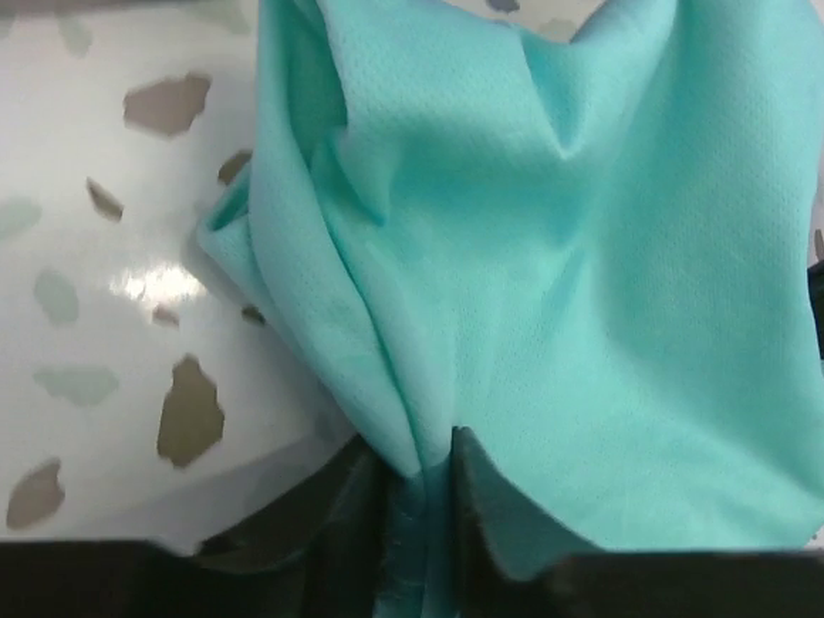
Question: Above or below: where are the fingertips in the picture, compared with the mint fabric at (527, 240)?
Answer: Below.

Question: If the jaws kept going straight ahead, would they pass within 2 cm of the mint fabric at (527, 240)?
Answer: No.

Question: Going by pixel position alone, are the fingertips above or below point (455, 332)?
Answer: Below.

